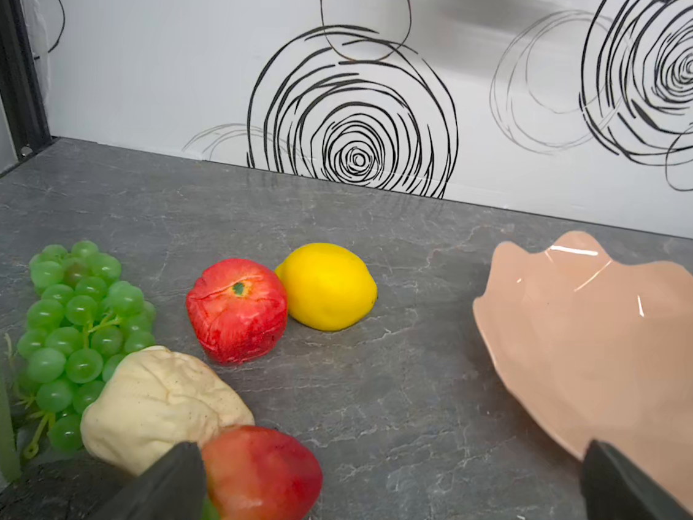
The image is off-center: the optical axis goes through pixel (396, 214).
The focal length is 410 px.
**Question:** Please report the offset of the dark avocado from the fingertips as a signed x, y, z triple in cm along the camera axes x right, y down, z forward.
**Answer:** (-15.7, 6.4, 8.1)

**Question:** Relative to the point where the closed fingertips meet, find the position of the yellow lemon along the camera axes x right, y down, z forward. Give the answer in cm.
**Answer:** (-5.3, -0.4, 24.4)

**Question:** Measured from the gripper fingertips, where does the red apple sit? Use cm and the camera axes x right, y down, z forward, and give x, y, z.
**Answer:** (-10.6, 0.2, 18.4)

